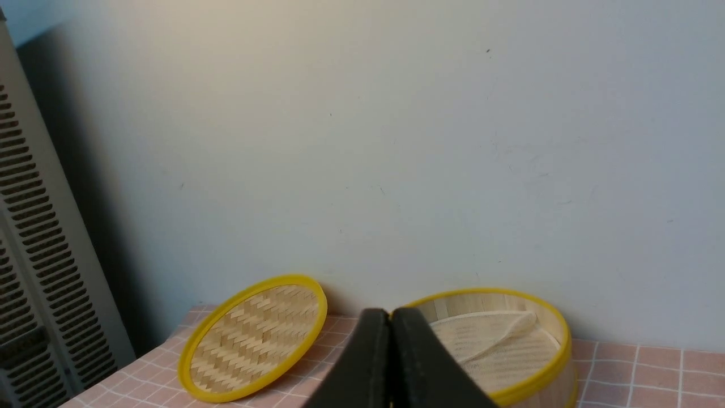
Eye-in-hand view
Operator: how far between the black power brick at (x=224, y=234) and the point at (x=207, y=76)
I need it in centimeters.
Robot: Not in frame
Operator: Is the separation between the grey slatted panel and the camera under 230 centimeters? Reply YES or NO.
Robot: YES
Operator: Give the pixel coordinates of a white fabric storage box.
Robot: White fabric storage box not found
